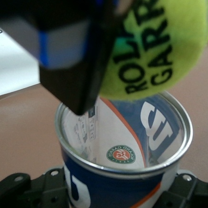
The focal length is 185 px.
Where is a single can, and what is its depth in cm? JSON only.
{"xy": [125, 156], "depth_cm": 15.1}
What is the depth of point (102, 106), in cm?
14.0
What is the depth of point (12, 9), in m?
0.062
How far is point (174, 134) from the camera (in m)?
0.123
